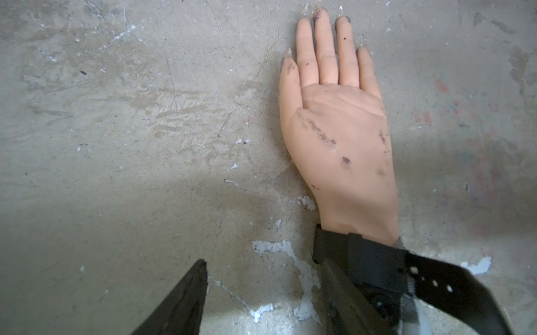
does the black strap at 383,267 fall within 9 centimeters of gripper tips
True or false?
true
